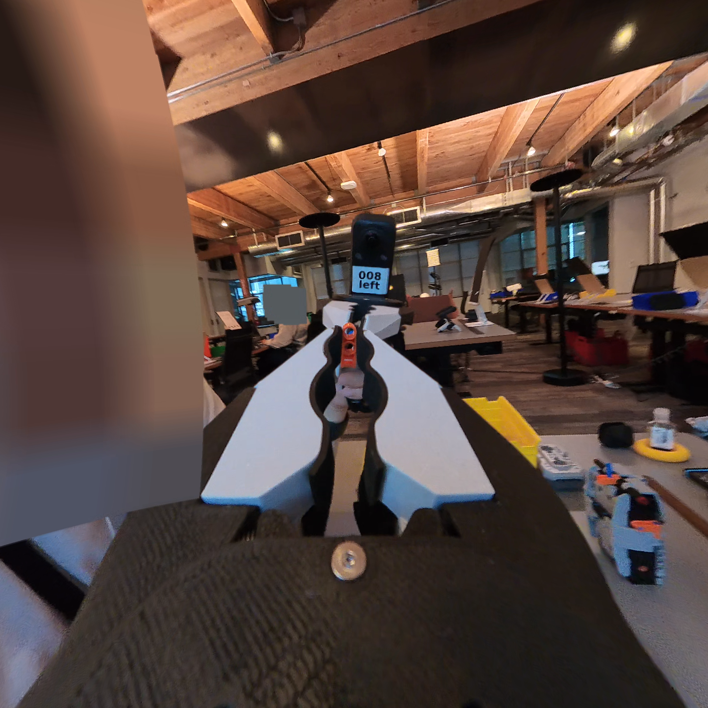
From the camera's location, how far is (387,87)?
2.471 m

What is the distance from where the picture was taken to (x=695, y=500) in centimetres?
43.1

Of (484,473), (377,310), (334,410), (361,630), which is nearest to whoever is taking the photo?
(361,630)

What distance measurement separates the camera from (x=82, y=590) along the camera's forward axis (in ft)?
0.788

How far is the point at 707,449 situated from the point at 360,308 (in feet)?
2.346

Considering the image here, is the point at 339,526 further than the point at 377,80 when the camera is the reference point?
No

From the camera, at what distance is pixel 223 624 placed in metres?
0.043

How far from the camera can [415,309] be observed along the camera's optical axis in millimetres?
2868

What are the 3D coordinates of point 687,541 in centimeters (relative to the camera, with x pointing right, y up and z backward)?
(41.5, -23.3, -37.0)

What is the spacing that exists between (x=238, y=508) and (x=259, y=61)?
11.620 feet

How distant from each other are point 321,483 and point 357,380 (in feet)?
0.692

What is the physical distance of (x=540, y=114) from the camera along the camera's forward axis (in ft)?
14.535

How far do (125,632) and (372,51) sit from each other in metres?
3.400

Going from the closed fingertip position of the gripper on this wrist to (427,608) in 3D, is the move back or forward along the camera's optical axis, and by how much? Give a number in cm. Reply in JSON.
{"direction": "back", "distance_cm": 10.8}

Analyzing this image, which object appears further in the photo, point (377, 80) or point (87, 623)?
point (377, 80)

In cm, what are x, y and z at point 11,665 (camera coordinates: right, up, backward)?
(-22.5, -20.4, -19.5)

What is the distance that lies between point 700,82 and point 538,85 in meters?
2.362

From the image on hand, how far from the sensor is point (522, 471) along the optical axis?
0.069 metres

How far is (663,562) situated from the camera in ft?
1.146

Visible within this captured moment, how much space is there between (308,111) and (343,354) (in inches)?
129.59

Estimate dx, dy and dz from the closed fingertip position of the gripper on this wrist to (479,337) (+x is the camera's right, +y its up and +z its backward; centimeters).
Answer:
(68.5, 7.4, -146.3)

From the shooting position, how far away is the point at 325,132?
2.677 m

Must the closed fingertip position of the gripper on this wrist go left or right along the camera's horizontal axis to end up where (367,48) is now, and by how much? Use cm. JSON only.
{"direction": "right", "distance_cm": 10.7}

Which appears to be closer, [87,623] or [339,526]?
[87,623]

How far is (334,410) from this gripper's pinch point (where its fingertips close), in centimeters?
19.9

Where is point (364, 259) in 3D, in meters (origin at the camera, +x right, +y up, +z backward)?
(0.011, 0.099, -0.309)

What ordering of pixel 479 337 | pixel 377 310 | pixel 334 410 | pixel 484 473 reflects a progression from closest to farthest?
1. pixel 484 473
2. pixel 377 310
3. pixel 334 410
4. pixel 479 337
